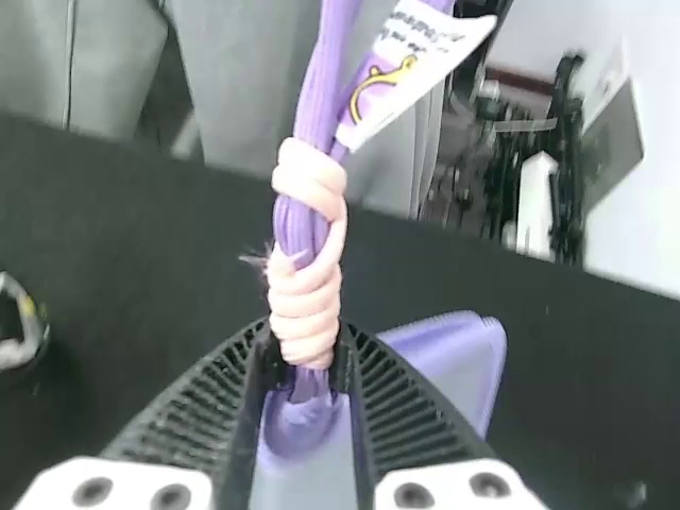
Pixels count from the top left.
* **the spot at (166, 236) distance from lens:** 38.7 centimeters
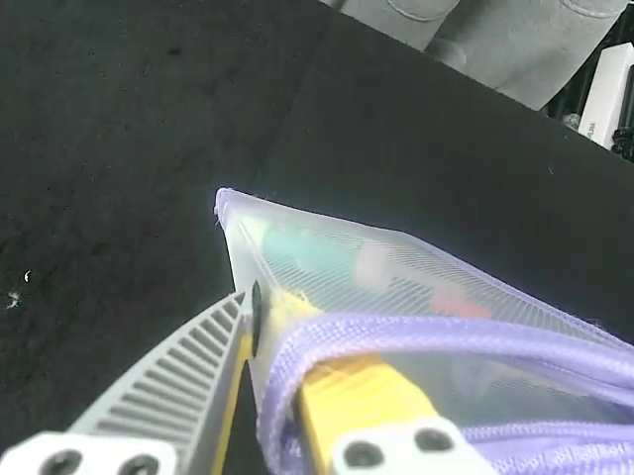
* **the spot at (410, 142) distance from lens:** 32.3 centimeters
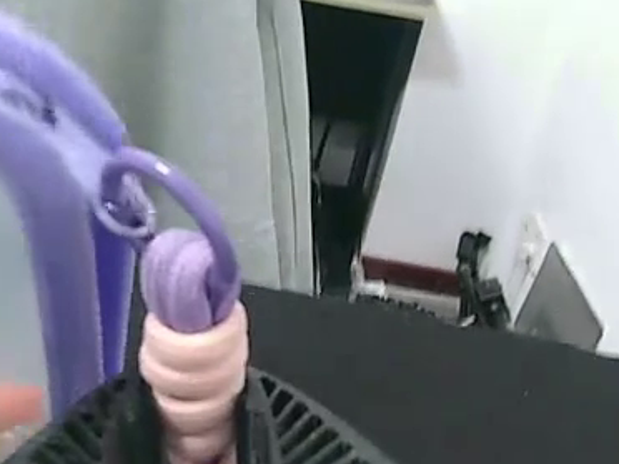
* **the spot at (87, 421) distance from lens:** 10.6 centimeters
